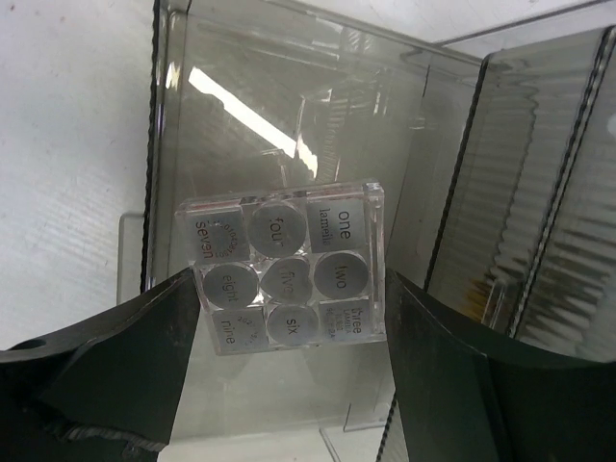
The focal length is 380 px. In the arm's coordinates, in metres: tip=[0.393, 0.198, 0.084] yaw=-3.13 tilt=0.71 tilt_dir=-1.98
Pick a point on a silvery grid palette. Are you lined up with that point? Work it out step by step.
Silvery grid palette: at (285, 279)
Spot straight below the gripper: (292, 278)
Offset right in the picture ≈ -0.006 m
Offset up in the picture ≈ 0.004 m
Picture right, in the arm's axes = (cos(yaw), sin(yaw)) = (cos(-3.13), sin(-3.13)) = (-1.000, -0.012)
Picture up, in the arm's axes = (-sin(yaw), cos(yaw)) = (0.012, -1.000)
Move = offset right × picture right + offset up × picture up = -0.006 × (-1.000, -0.012) + 0.004 × (0.012, -1.000) = (0.006, -0.004) m
New position = tip + move = (0.393, 0.198) + (0.006, -0.004) = (0.399, 0.194) m
Length of the move = √(0.006² + (-0.004)²) = 0.007 m
Lined up (within 0.02 m)? 0.007 < 0.02, so yes
